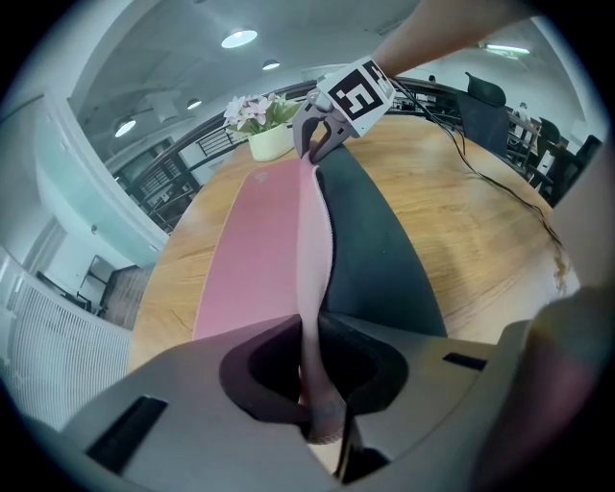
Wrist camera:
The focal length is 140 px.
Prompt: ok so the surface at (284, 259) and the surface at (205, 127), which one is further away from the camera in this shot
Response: the surface at (205, 127)

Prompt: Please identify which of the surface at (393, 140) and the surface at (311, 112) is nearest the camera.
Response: the surface at (311, 112)

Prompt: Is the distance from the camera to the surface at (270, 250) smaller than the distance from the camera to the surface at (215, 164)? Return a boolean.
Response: true

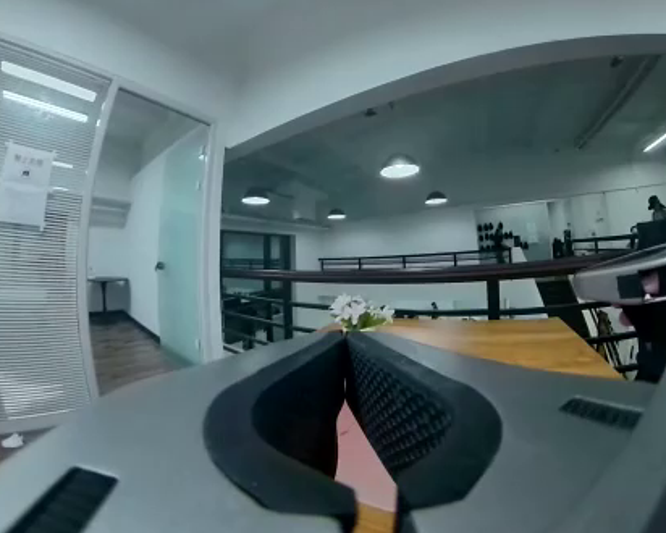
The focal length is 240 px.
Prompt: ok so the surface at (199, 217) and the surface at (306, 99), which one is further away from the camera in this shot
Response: the surface at (199, 217)

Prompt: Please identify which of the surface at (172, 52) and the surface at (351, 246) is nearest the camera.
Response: the surface at (172, 52)

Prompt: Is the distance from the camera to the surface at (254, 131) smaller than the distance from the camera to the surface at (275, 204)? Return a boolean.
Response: true

